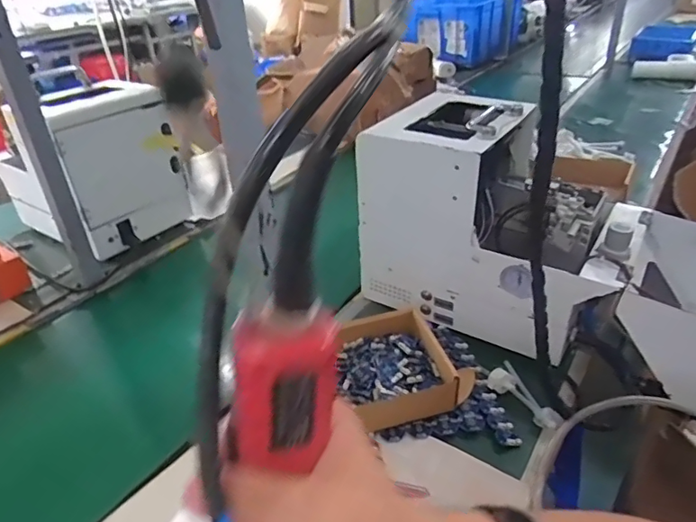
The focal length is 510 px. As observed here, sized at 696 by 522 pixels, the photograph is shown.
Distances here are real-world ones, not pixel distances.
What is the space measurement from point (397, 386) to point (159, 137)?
668mm

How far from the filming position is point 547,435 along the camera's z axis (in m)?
0.582

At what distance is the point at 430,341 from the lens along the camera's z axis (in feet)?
2.074

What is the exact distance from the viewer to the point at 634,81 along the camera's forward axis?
2.220m

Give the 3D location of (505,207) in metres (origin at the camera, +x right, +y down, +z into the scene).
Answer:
(0.222, -0.075, 0.722)

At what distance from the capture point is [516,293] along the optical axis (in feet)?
2.109

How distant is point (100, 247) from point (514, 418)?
29.72 inches

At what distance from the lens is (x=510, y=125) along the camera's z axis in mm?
708

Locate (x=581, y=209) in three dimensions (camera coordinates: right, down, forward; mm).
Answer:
(291, -64, 639)

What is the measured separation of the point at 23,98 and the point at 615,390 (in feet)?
2.939

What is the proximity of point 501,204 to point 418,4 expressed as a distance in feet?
5.602

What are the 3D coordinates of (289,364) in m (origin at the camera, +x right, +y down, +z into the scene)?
(-0.021, 0.038, 0.188)

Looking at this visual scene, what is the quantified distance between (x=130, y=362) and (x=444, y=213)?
2.259 ft

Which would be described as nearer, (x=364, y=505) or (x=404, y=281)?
(x=364, y=505)

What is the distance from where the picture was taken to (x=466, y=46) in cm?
215.5

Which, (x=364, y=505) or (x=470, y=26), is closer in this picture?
(x=364, y=505)

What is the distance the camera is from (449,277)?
2.278 feet

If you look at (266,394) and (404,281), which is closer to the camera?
(266,394)

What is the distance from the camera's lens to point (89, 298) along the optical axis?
0.895 m

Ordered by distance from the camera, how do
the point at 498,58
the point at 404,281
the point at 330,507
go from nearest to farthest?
1. the point at 330,507
2. the point at 404,281
3. the point at 498,58

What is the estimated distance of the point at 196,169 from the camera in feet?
3.341

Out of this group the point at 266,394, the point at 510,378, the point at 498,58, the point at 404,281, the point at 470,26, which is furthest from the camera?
the point at 498,58

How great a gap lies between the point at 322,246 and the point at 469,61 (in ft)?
5.974
